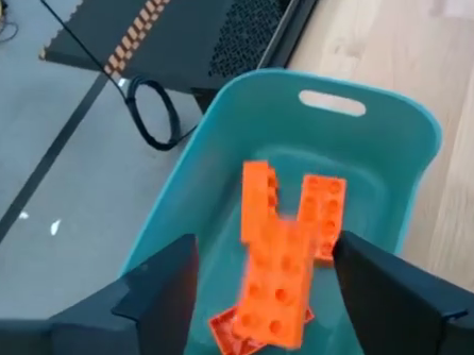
To tow the orange block at pixel (323, 189) toward the nearer side edge of the picture, do you pull it right?
Answer:
yes
If I poke the teal bin at pixel (375, 148) on its left side, will it slide toward the centre of the photo?
Answer:
no
If the robot turned its wrist camera as little as possible so that the orange block at pixel (323, 189) ended up dead centre, would it turn left or right?
Answer:
right
